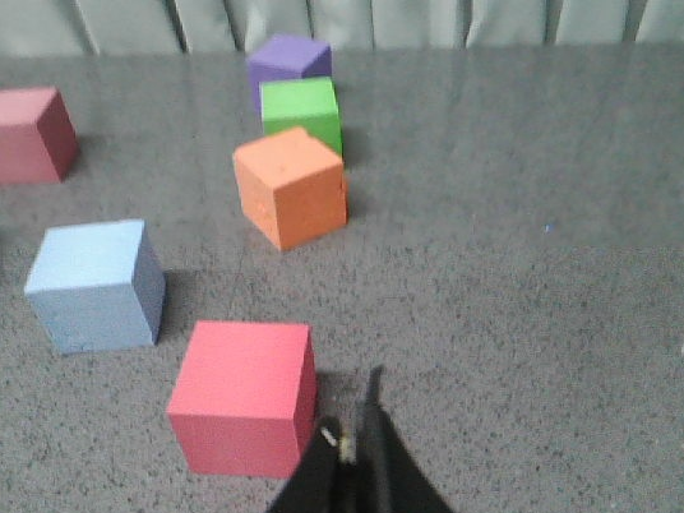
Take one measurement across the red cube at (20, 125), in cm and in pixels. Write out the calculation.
Physical size ~ 7.9 cm
Edges: (19, 90), (24, 183)
Apparent size = sqrt((24 - 19)**2 + (183 - 90)**2) = 93 px
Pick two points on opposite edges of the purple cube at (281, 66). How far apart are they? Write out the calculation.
Physical size ~ 7.9 cm
Edges: (250, 83), (324, 43)
Apparent size = sqrt((324 - 250)**2 + (83 - 43)**2) = 84 px
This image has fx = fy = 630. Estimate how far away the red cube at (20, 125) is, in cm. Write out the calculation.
Distance from the camera = focal length * physical size / apparent size = 630 * 7.9 / 93 = 53.5 cm
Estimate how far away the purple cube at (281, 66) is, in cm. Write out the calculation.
Distance from the camera = focal length * physical size / apparent size = 630 * 7.9 / 84 = 59.2 cm
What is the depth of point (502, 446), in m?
0.345
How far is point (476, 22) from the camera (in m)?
0.700
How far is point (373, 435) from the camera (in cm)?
10.2
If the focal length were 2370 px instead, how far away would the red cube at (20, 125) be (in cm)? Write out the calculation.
Distance from the camera = focal length * physical size / apparent size = 2370 * 7.9 / 93 = 201.3 cm
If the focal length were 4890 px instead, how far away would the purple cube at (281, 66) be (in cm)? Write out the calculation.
Distance from the camera = focal length * physical size / apparent size = 4890 * 7.9 / 84 = 459.9 cm
